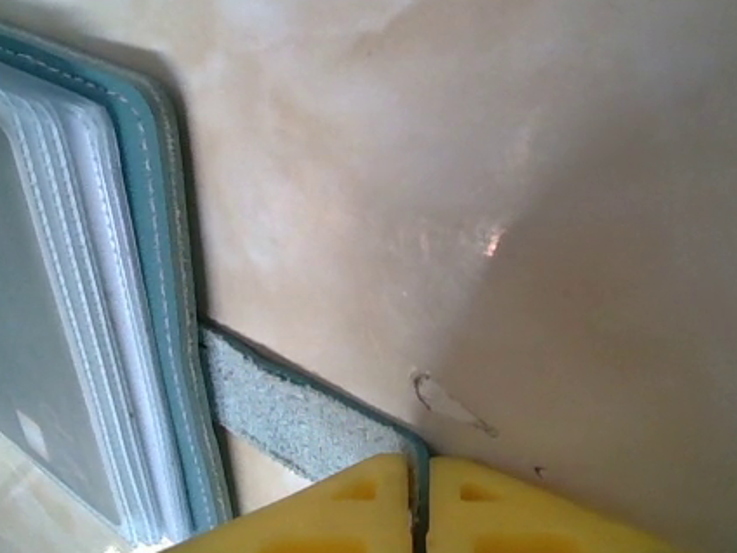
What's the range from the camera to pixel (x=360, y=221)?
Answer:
approx. 8.1 centimetres
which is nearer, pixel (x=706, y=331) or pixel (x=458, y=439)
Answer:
pixel (x=706, y=331)
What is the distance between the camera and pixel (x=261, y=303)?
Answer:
approx. 10.2 centimetres
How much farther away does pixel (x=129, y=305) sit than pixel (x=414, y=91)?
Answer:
approx. 3.6 centimetres
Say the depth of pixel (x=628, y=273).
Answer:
approx. 6.2 centimetres
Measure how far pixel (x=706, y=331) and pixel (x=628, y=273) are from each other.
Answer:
approx. 0.8 centimetres
